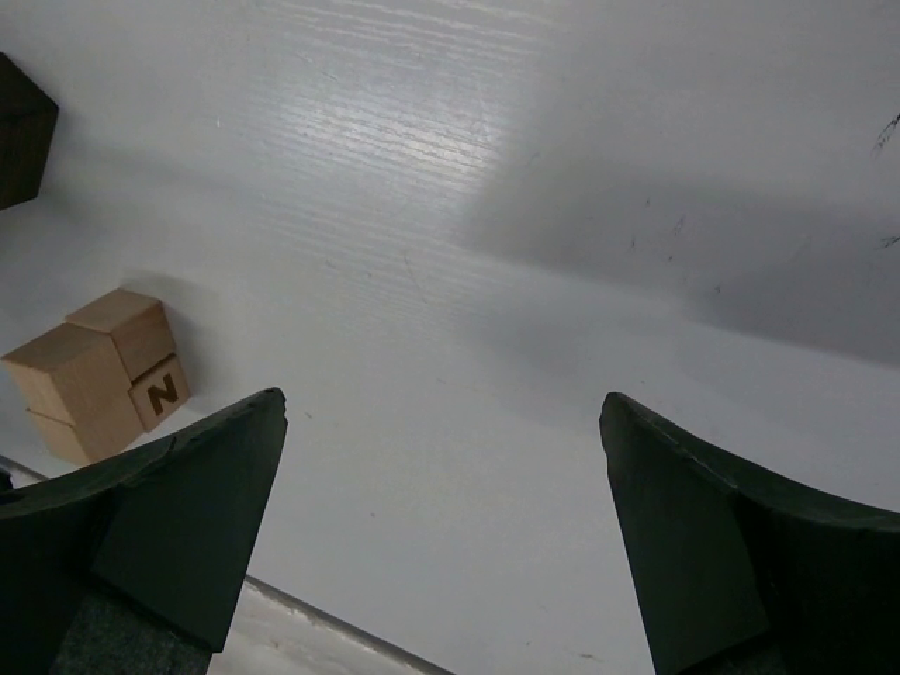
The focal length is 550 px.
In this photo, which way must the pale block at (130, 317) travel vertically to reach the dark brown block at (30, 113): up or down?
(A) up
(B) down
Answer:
A
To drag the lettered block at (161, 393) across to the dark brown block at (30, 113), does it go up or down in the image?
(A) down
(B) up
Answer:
B
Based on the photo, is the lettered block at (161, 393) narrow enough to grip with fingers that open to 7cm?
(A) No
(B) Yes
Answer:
B
